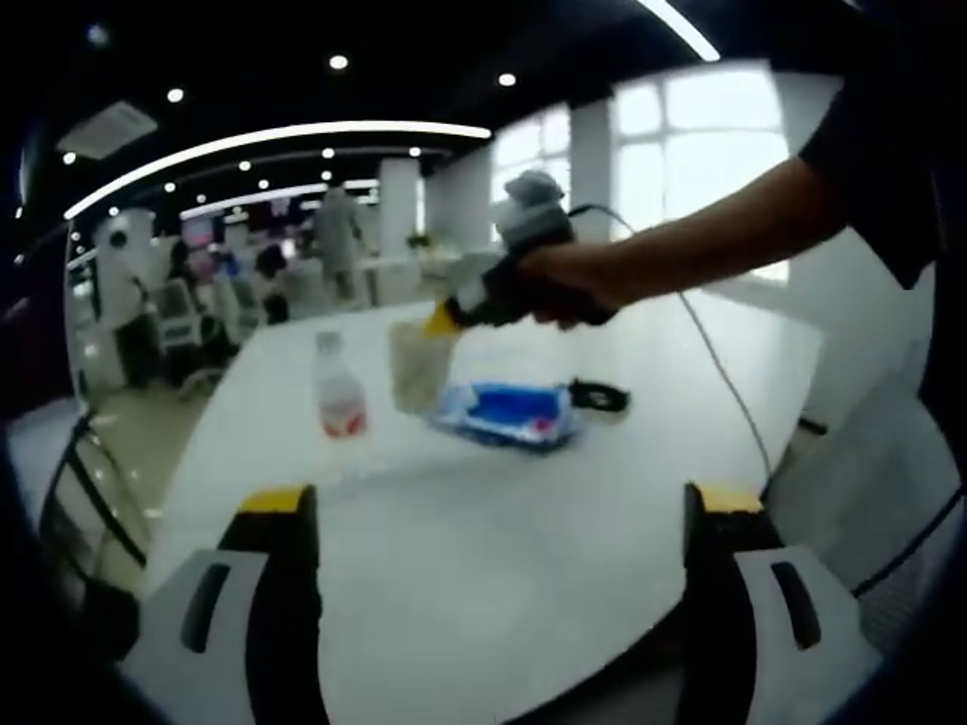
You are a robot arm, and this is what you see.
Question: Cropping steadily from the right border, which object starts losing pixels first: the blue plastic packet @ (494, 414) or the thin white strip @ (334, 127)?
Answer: The blue plastic packet

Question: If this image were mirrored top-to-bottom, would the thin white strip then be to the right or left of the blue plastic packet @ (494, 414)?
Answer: Left

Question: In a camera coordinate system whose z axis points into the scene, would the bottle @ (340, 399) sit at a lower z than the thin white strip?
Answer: Yes

